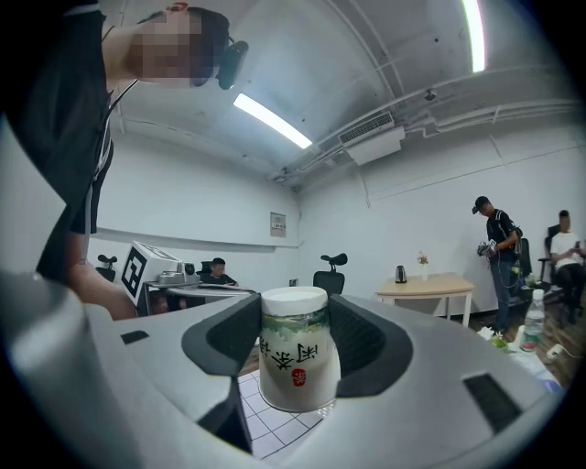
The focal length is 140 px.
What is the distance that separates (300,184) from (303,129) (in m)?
1.600

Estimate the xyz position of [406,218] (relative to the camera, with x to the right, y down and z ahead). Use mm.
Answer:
(1849, -201, 1959)

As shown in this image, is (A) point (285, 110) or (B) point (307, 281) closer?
(A) point (285, 110)

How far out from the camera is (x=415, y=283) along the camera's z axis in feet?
4.360

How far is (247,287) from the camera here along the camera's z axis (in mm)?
2480

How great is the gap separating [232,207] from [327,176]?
2.296m

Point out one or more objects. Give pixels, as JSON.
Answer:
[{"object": "white paper cup", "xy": [296, 358]}]

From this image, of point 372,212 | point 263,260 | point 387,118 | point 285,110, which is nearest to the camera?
point 387,118

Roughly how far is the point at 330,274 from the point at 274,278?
1.842m

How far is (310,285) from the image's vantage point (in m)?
3.181

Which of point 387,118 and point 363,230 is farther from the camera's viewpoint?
point 363,230

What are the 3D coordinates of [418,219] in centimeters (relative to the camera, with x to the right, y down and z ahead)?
(199.0, -18.0, 182.0)

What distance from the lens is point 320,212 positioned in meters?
3.253

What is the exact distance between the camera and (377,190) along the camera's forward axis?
7.709 feet

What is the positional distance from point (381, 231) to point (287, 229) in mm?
2102

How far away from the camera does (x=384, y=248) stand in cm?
218.3

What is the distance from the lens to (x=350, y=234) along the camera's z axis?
266.6cm

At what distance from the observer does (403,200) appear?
79.37 inches
